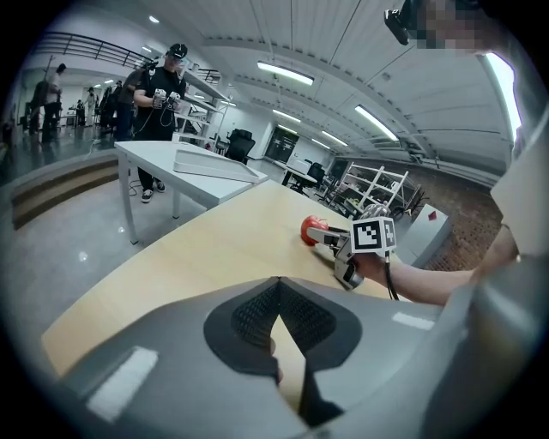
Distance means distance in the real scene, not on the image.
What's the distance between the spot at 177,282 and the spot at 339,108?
4501 mm or so.

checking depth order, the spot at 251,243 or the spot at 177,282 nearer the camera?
The spot at 177,282, by the look of it.

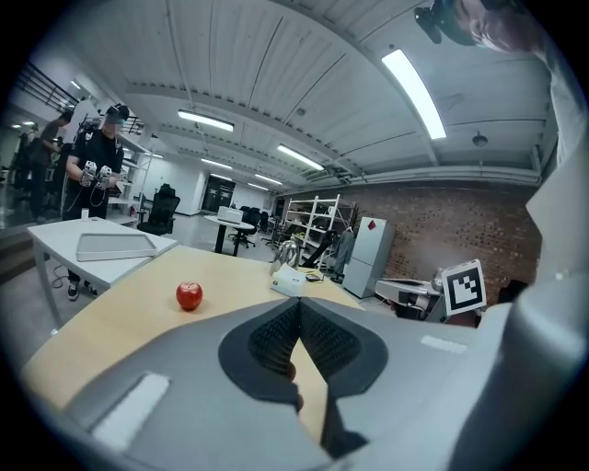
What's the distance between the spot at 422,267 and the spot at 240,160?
6053 mm or so.

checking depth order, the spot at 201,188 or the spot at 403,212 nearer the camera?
The spot at 403,212, by the look of it.

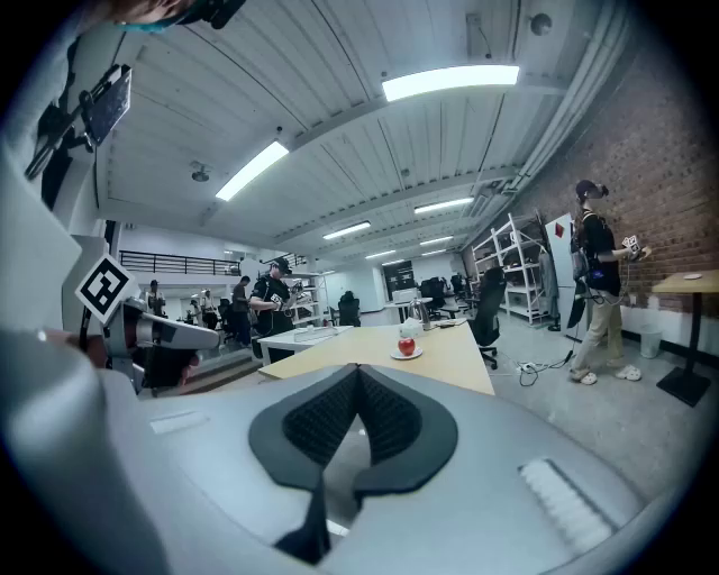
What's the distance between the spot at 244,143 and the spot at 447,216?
4831 mm or so.

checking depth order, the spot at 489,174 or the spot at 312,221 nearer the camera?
The spot at 489,174, by the look of it.

